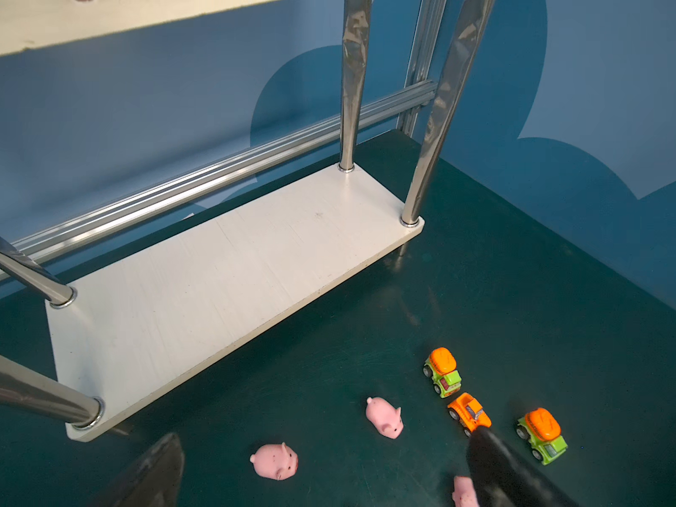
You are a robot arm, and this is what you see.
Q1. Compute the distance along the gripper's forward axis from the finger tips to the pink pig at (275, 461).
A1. About 0.128 m

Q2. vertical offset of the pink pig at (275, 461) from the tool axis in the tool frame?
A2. Down by 0.206 m

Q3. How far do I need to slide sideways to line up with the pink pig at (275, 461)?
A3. Left by 0.048 m

